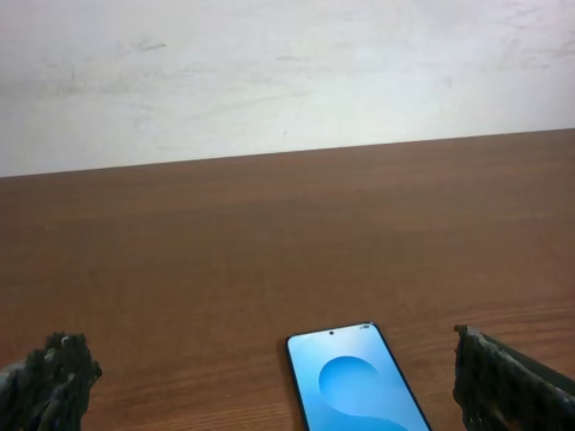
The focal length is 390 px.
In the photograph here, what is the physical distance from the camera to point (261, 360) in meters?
0.294

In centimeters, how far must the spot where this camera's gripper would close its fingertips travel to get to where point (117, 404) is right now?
22.5

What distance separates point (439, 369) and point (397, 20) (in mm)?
484

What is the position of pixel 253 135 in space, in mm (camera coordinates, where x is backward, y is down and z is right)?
(-612, -125, -54)

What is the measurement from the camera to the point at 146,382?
0.913 ft

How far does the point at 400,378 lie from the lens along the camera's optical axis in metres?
0.279

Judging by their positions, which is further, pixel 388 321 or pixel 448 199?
pixel 448 199

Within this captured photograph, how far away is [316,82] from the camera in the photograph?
58.7 cm

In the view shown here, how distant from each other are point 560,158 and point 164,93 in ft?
1.986

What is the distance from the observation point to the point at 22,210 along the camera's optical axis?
1.605ft

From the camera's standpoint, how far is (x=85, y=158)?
0.582m

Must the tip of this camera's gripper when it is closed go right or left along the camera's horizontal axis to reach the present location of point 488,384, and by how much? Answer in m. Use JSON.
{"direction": "right", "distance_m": 0.046}

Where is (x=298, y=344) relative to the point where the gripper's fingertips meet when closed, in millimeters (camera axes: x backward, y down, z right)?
(-210, 67, 13)

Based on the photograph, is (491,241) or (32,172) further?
(32,172)

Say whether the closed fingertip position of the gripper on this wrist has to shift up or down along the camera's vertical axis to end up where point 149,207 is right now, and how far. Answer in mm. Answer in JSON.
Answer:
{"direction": "up", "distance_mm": 44}

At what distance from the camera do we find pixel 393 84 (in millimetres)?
611

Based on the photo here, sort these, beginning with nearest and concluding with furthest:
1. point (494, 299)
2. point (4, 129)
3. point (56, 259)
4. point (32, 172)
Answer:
point (494, 299) → point (56, 259) → point (4, 129) → point (32, 172)

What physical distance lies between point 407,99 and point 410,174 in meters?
0.143

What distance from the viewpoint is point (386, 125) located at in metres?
0.645

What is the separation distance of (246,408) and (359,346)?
0.322 ft

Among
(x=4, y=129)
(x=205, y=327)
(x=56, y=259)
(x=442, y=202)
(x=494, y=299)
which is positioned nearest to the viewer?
(x=205, y=327)

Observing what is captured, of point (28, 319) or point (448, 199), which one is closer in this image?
point (28, 319)

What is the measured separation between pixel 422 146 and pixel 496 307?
36.8 centimetres

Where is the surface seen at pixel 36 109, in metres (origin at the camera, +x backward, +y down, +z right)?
(-0.533, -0.149, -0.353)

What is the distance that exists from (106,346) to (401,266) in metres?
0.277

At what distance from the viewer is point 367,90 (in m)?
0.608

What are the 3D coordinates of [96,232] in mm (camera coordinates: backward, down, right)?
(-445, 20, -222)
